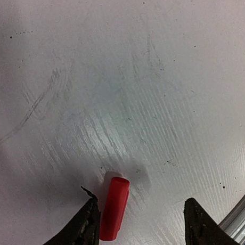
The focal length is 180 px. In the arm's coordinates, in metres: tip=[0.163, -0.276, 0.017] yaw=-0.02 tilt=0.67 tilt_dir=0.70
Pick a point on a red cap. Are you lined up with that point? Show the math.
Red cap: at (114, 208)
Where the gripper would land if lowered vertically: (128, 192)
Gap right in the picture ≈ -0.013 m
Gap up in the picture ≈ -0.005 m
Picture right, in the arm's axes = (cos(yaw), sin(yaw)) = (cos(-0.02), sin(-0.02)) = (1.000, -0.020)
Picture up, in the arm's axes = (-sin(yaw), cos(yaw)) = (0.020, 1.000)
Move = gap right × picture right + gap up × picture up = -0.013 × (1.000, -0.020) + (-0.005) × (0.020, 1.000) = (-0.013, -0.005) m
Target = tip + move = (0.163, -0.276) + (-0.013, -0.005) = (0.150, -0.281) m
Distance to move = √((-0.013)² + (-0.005)²) = 0.014 m
Lined up (within 0.02 m)? 0.014 < 0.02, so yes
